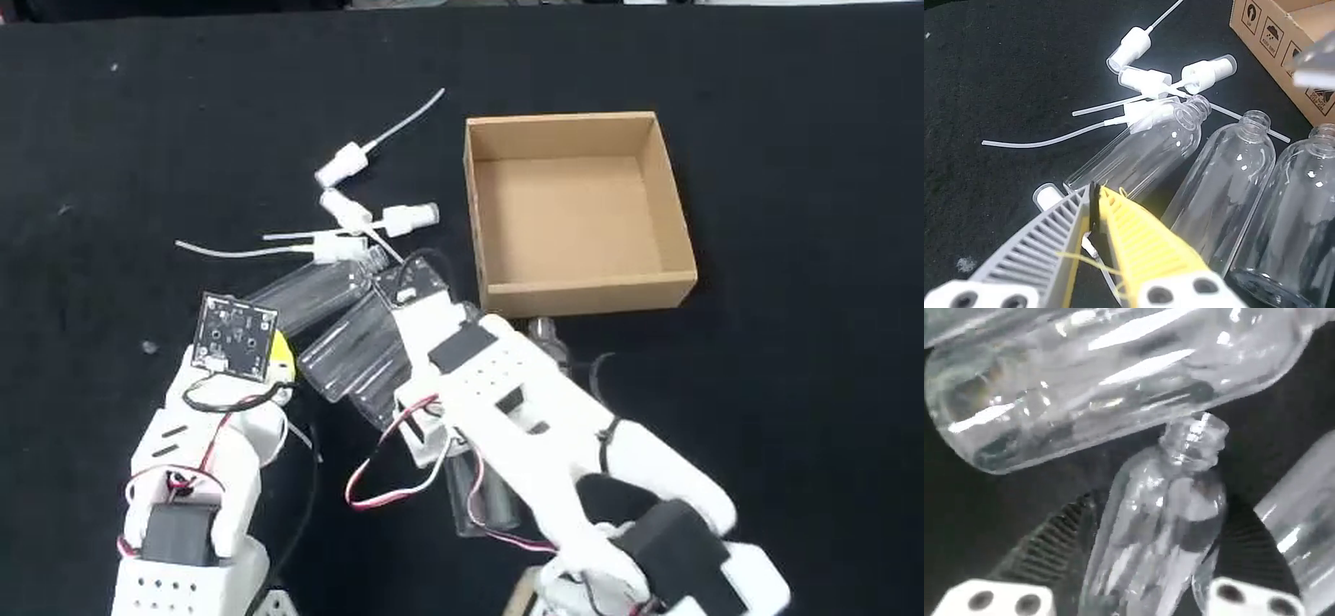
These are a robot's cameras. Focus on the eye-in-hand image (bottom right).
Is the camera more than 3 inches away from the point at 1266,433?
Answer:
Yes.
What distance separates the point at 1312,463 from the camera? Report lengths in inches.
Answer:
4.5
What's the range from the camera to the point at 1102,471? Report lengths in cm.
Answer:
12.8
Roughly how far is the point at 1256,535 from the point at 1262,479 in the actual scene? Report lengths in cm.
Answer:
3.5
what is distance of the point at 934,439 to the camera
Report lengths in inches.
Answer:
4.9
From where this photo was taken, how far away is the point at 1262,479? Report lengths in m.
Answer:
0.126
